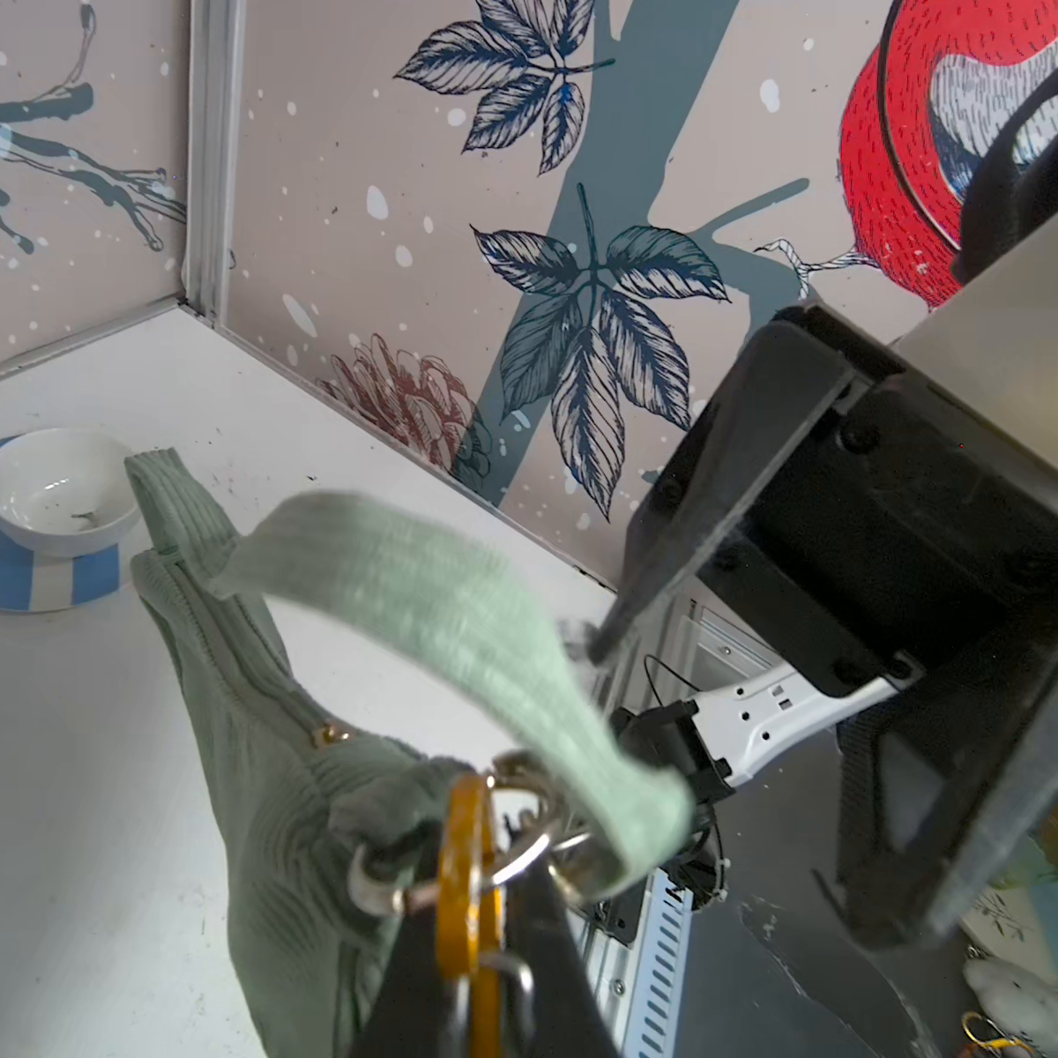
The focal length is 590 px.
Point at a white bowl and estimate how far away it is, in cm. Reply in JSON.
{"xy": [54, 479], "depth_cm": 53.7}
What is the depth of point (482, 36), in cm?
56.9
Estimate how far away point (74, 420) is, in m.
0.636
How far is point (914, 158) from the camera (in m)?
0.492
